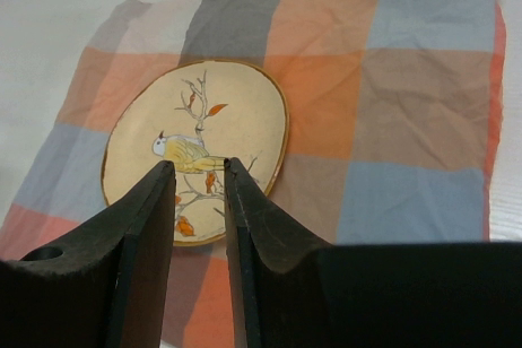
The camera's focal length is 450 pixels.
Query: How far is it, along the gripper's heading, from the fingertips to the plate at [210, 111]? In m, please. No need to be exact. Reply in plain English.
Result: Close to 0.21 meters.
